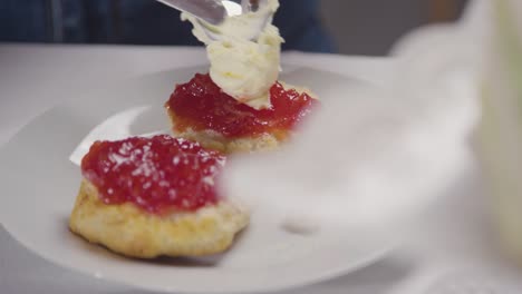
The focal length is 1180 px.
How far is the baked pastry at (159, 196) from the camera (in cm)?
41.3
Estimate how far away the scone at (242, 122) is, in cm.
48.2
